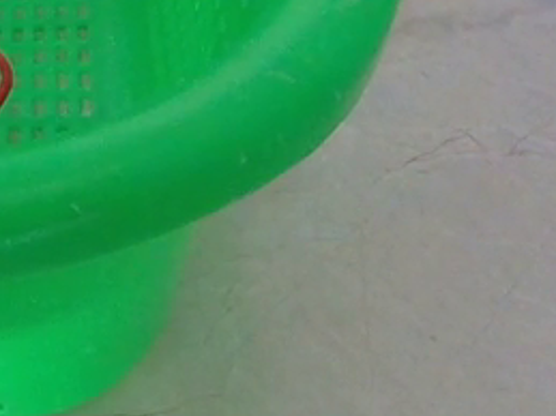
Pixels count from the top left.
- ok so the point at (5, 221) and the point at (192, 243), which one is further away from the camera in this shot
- The point at (192, 243).
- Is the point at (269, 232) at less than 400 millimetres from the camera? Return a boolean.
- True
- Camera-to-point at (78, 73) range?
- 242 millimetres.
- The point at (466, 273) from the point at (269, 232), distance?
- 48 millimetres.
